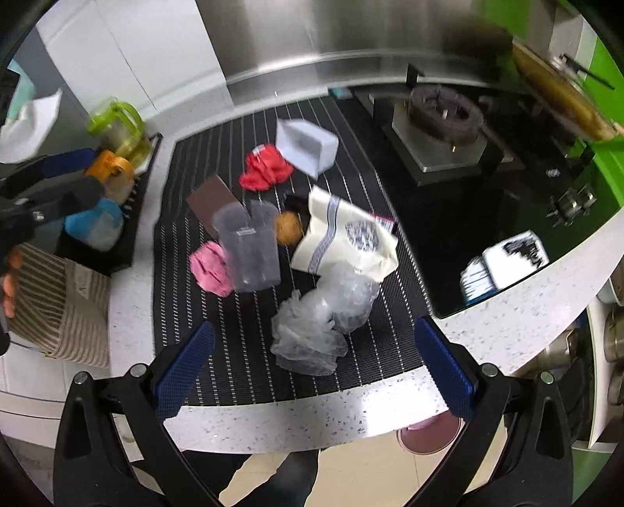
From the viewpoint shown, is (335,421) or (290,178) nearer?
(335,421)

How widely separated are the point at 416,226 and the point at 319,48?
1.217 ft

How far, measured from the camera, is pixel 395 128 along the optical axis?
0.296 m

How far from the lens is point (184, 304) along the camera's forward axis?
0.240 metres

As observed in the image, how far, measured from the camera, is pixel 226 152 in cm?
33.2

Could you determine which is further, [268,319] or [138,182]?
[138,182]

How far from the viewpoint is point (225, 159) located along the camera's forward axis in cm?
32.5

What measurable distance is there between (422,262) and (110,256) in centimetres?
43.5

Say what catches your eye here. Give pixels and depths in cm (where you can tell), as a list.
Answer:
- crumpled clear plastic wrap [312, 332]
- floor [371, 476]
- black striped mat [250, 351]: 21.3 cm

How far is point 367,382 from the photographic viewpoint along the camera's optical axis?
190 millimetres

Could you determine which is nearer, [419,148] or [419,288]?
[419,288]

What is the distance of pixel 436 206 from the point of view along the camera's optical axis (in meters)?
0.244

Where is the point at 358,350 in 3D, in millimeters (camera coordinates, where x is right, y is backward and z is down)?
(42, -203, 88)

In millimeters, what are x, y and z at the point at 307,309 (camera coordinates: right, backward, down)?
(-4, -194, 47)

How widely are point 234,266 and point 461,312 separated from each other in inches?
8.74

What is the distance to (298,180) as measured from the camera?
0.932ft

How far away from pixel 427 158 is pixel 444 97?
0.134 meters

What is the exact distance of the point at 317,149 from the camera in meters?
0.257
